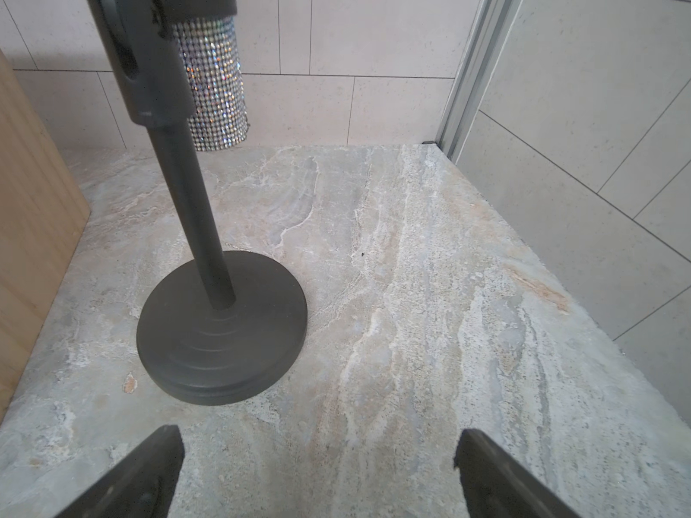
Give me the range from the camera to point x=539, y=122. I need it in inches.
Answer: 13.5 inches
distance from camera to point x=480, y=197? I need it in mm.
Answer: 366 millimetres
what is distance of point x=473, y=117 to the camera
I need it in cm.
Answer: 42.3 centimetres
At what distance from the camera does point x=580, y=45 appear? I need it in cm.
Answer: 29.8 centimetres
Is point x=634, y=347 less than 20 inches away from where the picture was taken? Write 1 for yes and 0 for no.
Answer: 1
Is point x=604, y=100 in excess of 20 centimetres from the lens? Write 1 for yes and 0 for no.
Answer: 1
